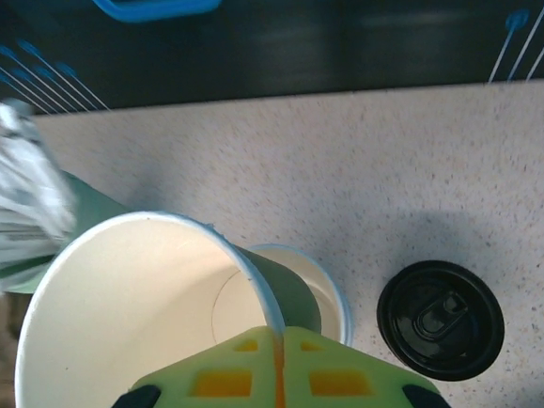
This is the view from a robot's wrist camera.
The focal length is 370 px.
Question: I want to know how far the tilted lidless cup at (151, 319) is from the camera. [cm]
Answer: about 15.1 centimetres

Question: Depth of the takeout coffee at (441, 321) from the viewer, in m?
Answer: about 0.297 metres

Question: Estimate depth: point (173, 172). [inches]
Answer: about 18.6 inches

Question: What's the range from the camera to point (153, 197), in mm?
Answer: about 468 millimetres

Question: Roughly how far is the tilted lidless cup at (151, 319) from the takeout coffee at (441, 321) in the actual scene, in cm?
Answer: about 24.2 centimetres

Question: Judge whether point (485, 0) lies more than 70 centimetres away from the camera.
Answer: nope

